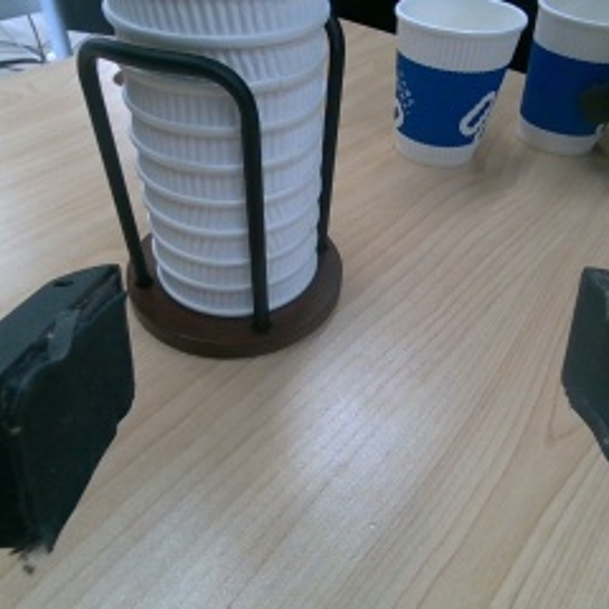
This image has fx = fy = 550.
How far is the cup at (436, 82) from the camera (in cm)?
34.0
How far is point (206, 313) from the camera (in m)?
0.25
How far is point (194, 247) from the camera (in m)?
0.23
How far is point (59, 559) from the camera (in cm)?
18.3
